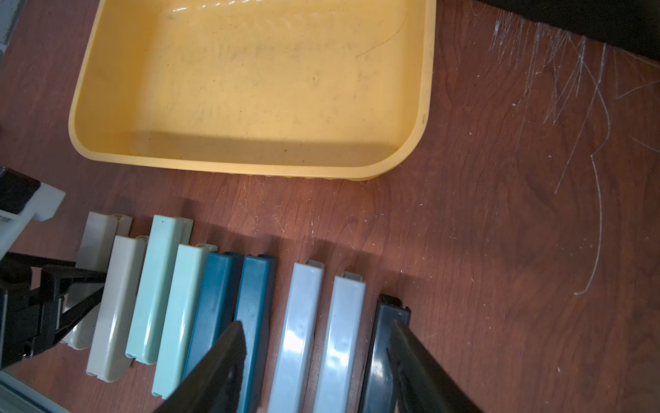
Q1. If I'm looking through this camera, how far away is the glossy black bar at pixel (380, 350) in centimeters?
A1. ~18 cm

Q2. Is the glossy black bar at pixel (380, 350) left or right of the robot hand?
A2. right

